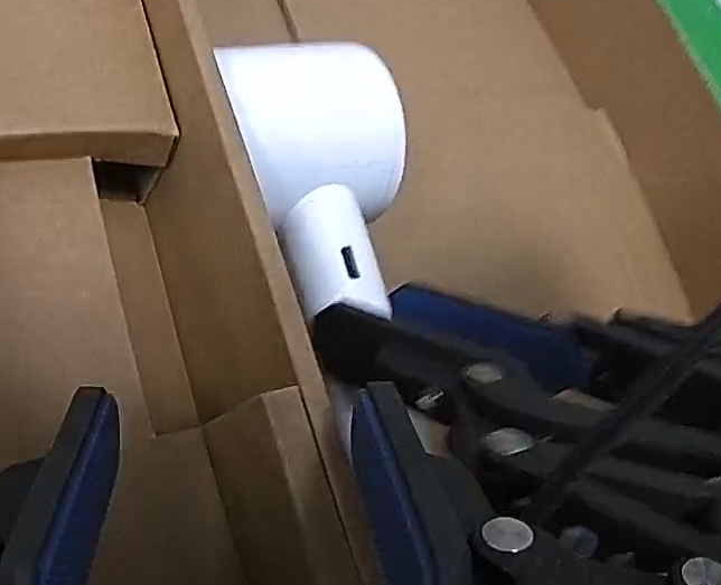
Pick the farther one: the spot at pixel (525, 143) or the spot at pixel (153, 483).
the spot at pixel (525, 143)
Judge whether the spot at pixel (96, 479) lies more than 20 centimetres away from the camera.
no
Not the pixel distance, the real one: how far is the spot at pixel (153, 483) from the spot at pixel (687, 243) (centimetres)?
28.4 centimetres
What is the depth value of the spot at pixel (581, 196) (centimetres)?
31.5 centimetres
